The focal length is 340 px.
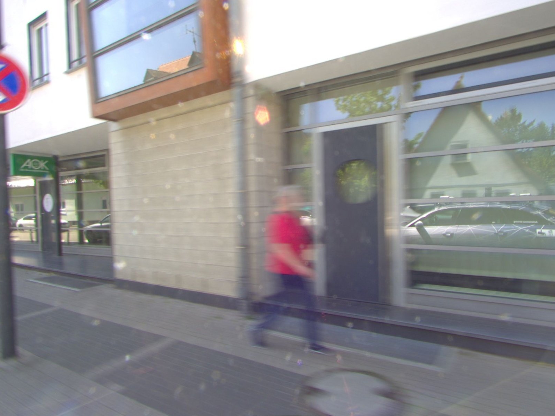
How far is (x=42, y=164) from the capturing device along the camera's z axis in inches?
387

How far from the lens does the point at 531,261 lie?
354 centimetres

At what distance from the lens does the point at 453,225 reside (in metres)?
3.98

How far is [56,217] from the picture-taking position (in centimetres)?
1085

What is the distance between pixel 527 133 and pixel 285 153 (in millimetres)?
2952

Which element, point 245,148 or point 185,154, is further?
point 185,154

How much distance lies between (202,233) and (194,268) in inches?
21.5

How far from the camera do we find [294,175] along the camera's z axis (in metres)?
5.26

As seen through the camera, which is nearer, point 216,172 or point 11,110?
point 11,110

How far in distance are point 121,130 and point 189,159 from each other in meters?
1.89

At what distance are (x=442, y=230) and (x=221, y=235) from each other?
2933 mm

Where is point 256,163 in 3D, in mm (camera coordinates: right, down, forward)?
(-283, -572, 4572)

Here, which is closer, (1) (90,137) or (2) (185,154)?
(2) (185,154)

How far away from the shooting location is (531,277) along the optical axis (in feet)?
11.7

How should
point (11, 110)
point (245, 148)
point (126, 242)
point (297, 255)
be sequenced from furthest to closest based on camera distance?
point (126, 242), point (245, 148), point (11, 110), point (297, 255)

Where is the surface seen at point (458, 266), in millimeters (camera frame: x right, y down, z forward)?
(2142, 664, 3933)

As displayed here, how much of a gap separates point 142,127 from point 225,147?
196cm

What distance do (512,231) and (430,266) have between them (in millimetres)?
961

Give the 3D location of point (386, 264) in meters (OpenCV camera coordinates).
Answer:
(1.34, 0.67, 4.11)

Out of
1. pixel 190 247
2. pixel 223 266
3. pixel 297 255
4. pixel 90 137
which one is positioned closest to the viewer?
pixel 297 255

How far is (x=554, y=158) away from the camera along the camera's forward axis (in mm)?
3431

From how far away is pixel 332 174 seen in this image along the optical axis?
460 cm

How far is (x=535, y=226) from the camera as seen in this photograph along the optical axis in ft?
11.6
